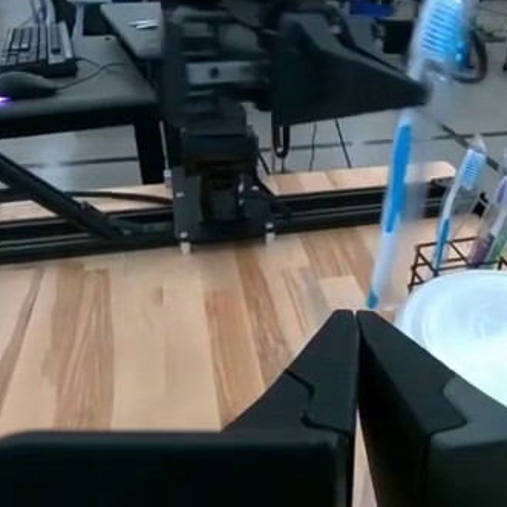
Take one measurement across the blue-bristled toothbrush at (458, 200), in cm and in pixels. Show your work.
Real span ≈ 10.0 cm
Edge pixels: (433, 252), (483, 152)
Span in the image = √((483 − 433)² + (252 − 152)²) = 112 px
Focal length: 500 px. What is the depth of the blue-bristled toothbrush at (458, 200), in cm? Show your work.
Distance from the camera = focal length × real span / span in the image = 500 × 10.0 / 112 = 44.6 cm
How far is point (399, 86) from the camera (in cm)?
24.8
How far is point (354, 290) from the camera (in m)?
0.568
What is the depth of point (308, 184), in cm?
77.6
